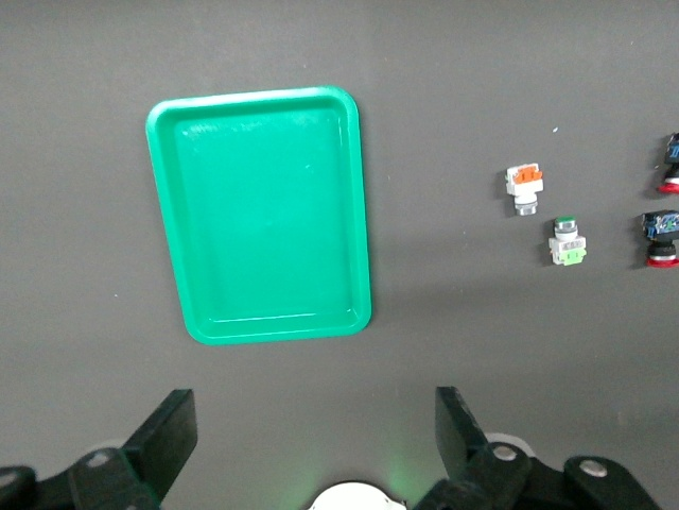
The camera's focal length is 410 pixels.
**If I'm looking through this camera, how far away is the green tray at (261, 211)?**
~0.563 m.

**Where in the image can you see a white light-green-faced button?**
(568, 241)

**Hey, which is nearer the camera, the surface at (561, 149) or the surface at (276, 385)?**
The surface at (561, 149).

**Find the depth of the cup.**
I don't see any cup in this image.

